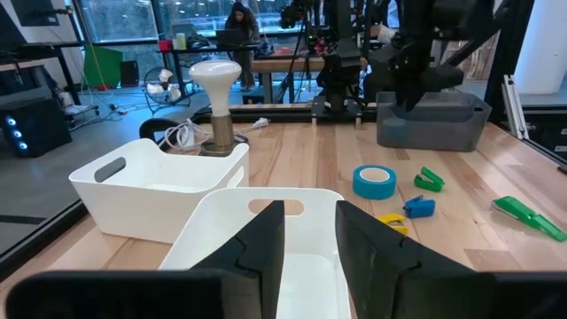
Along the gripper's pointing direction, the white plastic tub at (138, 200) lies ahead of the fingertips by 184mm.
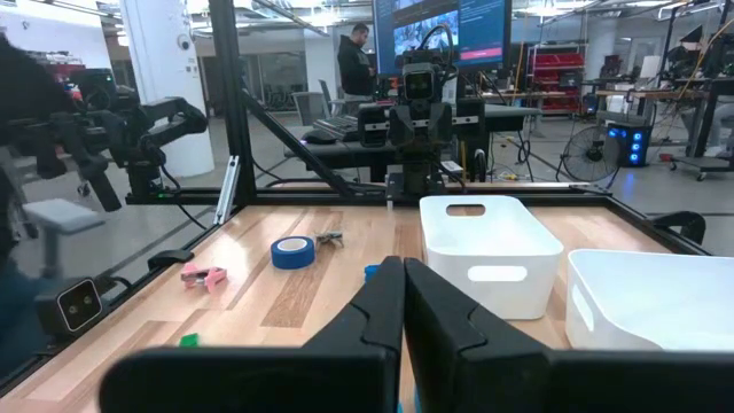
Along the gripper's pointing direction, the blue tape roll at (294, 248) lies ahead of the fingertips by 383mm.
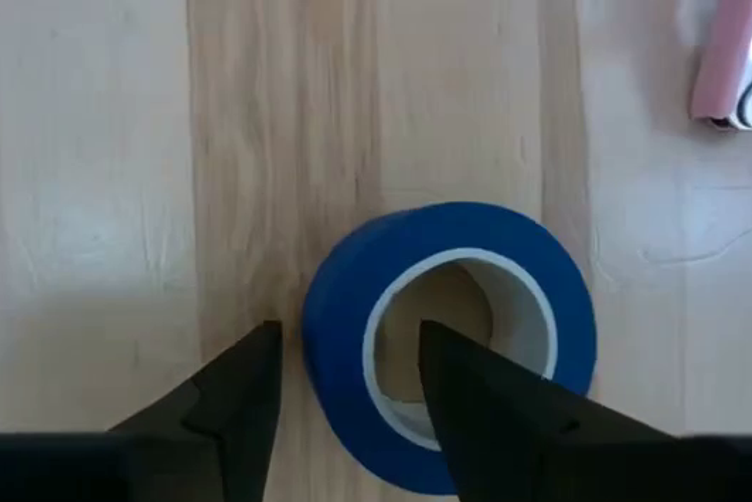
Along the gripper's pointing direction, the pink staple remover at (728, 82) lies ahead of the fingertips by 30mm.
